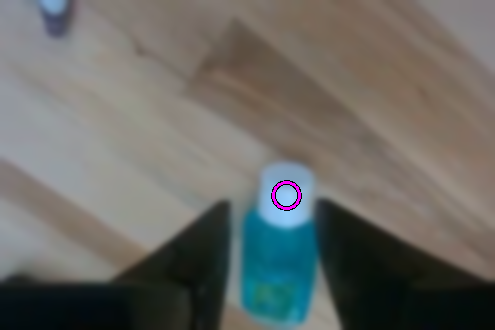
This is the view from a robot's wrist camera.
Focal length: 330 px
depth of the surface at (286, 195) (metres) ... 0.134
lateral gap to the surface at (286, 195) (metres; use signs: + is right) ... 0.006
